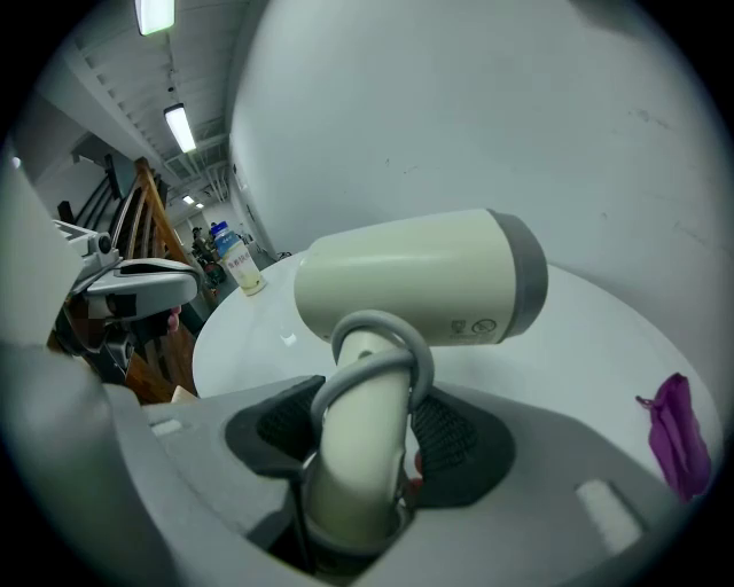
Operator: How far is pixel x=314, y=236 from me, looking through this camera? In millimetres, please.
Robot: 1066 mm.
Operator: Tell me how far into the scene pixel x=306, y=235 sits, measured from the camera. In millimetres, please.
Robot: 1164 mm.
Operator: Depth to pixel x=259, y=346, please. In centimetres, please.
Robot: 26.1 cm.
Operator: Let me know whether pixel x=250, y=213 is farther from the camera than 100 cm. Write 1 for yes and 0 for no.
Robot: 1
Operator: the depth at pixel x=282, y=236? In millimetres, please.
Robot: 1710 mm.
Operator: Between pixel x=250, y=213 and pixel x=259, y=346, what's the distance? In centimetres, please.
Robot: 342.5 cm.
